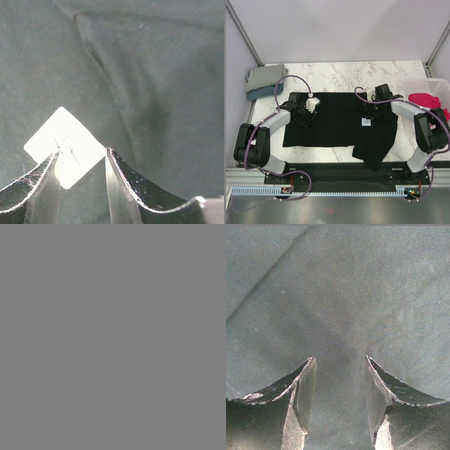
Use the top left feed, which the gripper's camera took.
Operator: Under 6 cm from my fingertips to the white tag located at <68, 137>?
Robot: yep
